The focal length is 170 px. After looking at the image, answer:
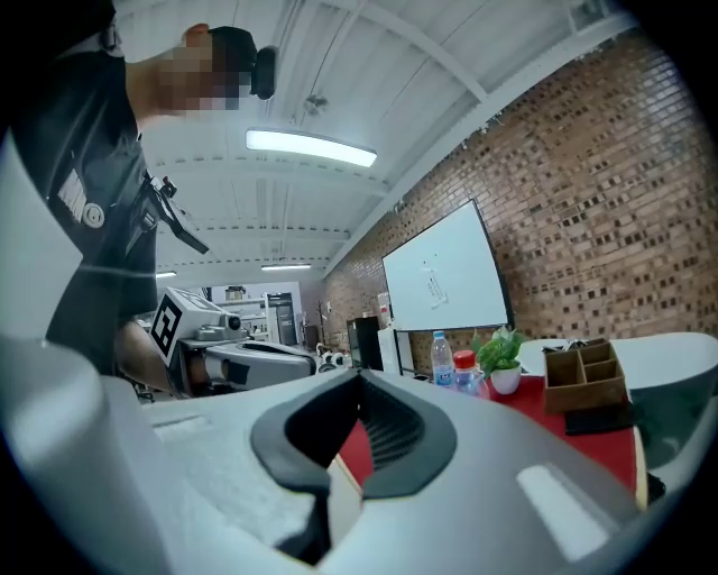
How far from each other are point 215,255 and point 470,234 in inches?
190.74

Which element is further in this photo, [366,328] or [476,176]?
[366,328]

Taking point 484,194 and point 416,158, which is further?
point 416,158

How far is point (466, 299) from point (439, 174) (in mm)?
1370

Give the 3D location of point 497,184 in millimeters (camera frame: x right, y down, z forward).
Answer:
(1145, -848, 1047)

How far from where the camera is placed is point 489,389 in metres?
0.424

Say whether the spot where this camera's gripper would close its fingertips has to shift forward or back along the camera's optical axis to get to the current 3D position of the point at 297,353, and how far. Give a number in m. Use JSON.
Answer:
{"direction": "forward", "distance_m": 0.050}

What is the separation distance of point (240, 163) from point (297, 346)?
16.230 ft

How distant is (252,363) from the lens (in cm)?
12.8

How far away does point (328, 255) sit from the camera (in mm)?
4715

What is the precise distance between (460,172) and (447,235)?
75.6 cm

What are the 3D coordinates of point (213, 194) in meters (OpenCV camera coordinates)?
(-2.064, -1.298, 1.769)

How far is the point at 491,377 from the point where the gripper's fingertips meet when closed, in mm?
530

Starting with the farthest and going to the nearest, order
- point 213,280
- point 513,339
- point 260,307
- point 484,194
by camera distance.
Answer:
1. point 260,307
2. point 213,280
3. point 484,194
4. point 513,339

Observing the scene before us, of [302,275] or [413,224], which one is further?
[302,275]

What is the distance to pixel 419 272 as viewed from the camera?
60.69 inches

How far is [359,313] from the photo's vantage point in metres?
3.339

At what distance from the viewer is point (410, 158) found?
6.071 feet

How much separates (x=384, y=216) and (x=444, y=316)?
1.783m

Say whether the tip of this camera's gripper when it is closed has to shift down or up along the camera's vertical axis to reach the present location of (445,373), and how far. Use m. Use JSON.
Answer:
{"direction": "down", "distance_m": 0.204}

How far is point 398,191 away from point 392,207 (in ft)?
0.798

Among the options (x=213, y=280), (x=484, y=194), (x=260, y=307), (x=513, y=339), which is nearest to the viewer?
(x=513, y=339)

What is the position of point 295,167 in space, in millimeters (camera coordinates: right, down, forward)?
(-718, -1329, 1599)

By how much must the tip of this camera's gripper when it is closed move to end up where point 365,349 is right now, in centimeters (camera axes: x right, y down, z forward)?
(9.1, 94.4, 246.5)

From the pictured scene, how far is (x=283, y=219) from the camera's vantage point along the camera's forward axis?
2.735m

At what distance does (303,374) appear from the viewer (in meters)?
0.141

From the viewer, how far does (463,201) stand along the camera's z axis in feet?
4.434
